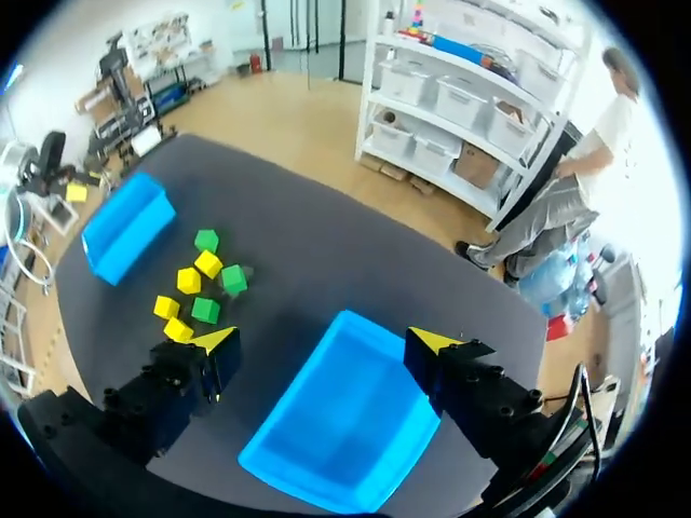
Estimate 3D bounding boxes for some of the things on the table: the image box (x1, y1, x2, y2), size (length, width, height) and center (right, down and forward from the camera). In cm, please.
1. green cube: [192, 297, 220, 325]; [3.6, 3.2, 3.0]; [-20.1, 8.1, 28.5] cm
2. green cube: [221, 264, 247, 296]; [3.7, 3.2, 3.2]; [-16.3, 3.5, 31.3] cm

